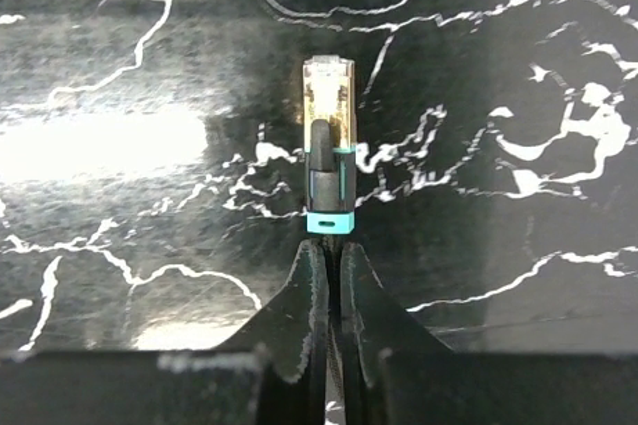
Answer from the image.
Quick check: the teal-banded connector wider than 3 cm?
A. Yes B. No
B.
